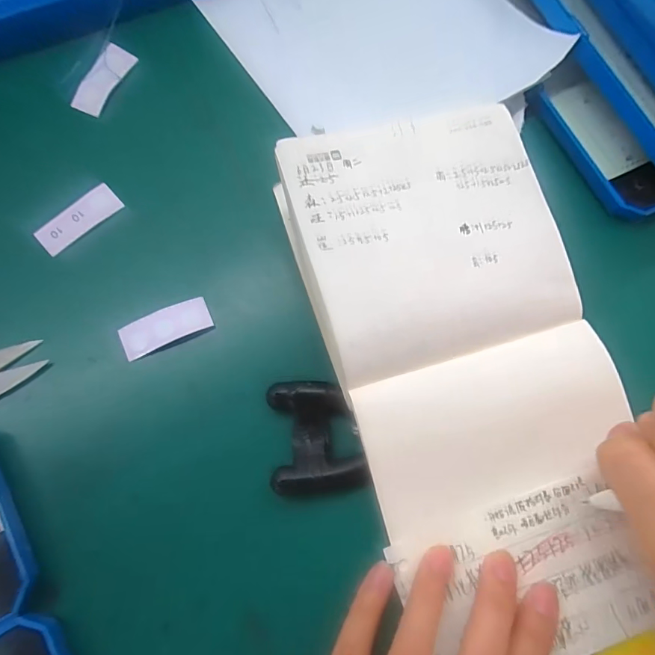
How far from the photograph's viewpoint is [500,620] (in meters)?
0.17

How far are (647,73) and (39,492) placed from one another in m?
0.38

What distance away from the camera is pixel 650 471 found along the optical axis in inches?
6.12

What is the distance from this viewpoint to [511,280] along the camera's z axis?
0.21m

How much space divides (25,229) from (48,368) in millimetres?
78

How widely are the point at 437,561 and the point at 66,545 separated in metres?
0.17

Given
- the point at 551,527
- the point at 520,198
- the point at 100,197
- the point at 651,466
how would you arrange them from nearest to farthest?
the point at 651,466
the point at 551,527
the point at 520,198
the point at 100,197

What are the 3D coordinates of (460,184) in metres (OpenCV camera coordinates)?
(0.065, -0.070, 0.214)

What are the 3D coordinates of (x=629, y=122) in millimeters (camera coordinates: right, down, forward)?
(164, -111, 238)

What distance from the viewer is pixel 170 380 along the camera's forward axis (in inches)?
9.65

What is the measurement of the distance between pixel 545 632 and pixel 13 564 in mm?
218

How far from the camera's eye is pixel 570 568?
0.615 ft

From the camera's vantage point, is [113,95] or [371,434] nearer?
[371,434]

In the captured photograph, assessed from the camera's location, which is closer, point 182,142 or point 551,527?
point 551,527

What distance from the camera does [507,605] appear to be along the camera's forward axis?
0.17m

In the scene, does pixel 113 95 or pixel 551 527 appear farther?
pixel 113 95

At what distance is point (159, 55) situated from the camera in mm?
268

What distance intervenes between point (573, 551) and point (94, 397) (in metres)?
0.24

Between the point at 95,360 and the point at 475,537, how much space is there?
0.20m

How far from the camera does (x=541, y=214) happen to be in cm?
21.8

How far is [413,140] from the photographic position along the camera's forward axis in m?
0.21

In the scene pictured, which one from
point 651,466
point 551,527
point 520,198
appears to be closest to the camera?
point 651,466

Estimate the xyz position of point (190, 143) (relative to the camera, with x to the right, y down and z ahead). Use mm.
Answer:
(-79, -106, 253)
